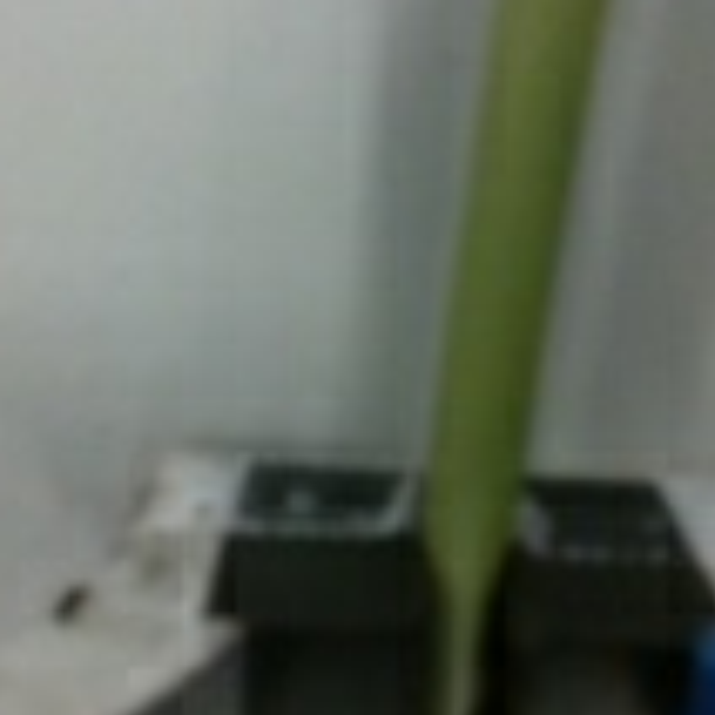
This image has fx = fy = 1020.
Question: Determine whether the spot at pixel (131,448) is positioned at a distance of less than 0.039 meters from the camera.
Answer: no

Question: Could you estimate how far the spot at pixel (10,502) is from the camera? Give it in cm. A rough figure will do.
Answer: Estimated at 6 centimeters.

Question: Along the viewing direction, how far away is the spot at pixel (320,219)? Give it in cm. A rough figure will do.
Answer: About 6 centimeters from the camera.

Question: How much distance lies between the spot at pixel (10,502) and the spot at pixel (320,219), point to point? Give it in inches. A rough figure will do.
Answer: About 1 inch apart.

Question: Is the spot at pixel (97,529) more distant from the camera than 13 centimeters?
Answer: no

